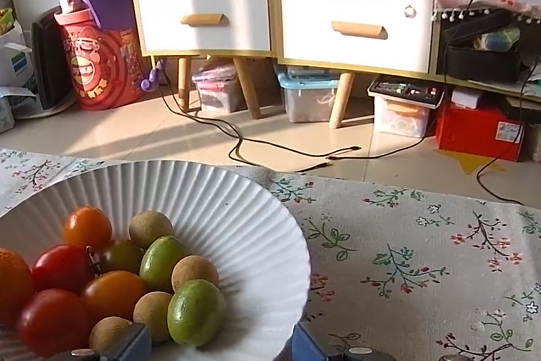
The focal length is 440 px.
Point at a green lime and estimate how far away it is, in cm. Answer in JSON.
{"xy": [196, 313], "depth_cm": 19.6}
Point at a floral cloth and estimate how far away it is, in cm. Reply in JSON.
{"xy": [488, 278], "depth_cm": 23.6}
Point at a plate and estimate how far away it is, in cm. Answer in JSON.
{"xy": [260, 208], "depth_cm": 25.7}
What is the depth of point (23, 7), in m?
1.469
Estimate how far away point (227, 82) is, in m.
1.148
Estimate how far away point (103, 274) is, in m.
0.230
